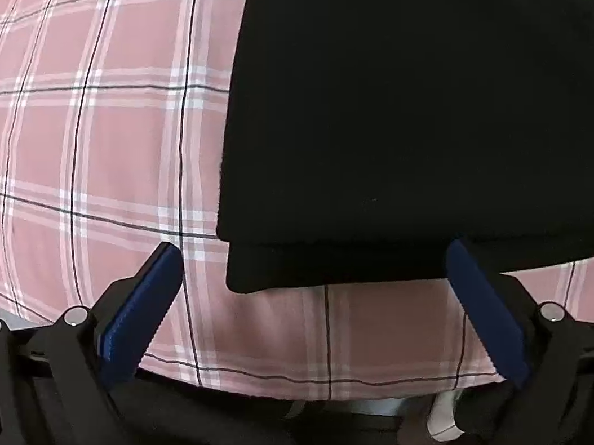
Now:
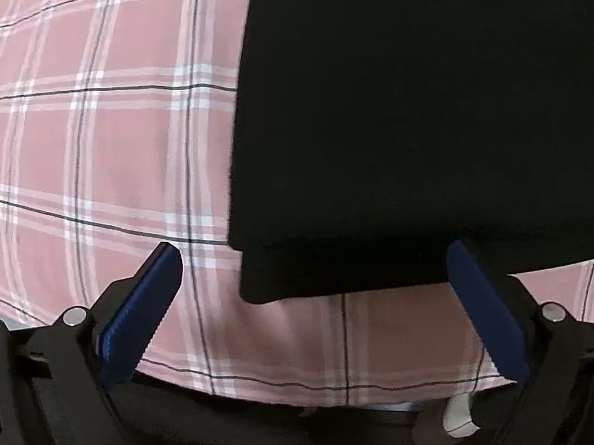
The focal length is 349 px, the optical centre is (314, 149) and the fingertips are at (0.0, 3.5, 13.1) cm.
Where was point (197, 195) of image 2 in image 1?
[189, 190]
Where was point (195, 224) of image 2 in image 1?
[186, 218]
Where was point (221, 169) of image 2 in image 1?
[213, 166]
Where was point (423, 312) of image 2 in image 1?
[404, 307]
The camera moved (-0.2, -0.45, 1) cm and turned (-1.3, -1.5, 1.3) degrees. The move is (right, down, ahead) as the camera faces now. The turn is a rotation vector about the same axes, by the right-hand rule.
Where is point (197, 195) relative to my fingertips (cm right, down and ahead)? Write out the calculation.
In image 1: (189, 190)
Lens distortion: too large to triangulate
Depth ≈ 19.1 cm
Right of the camera ≈ -6.7 cm
Down from the camera ≈ 2.6 cm
Offset = (right, down, depth) - fingertips = (-6.7, 2.6, 19.1) - (0.0, 3.5, 13.1) = (-6.7, -0.9, 6.0) cm
Would the fingertips close on that exact spot? no
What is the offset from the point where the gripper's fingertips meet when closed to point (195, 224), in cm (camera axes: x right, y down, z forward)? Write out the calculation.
In image 1: (186, 218)
Lens distortion: small
With the camera's turn undone = (186, 218) rotated by (1.3, 1.5, -1.3) degrees = (198, 212)
Shift in y = 212 - 224 = -12 px
Pixels from centre = 212 - 149 = 63 px
Depth = (focal length · move down - pixels from centre · move ahead) / shift = (349 · (-0.45) - 63 · 1) / (-12) = (-157.05 - 63) / (-12) = -220.05 / (-12) = 18.3 cm
Right of the camera ≈ -6.6 cm
Down from the camera ≈ 4.2 cm
Offset = (right, down, depth) - fingertips = (-6.6, 4.2, 18.3) - (0.0, 3.5, 13.1) = (-6.6, 0.7, 5.2) cm
Would the fingertips close on that exact spot? no
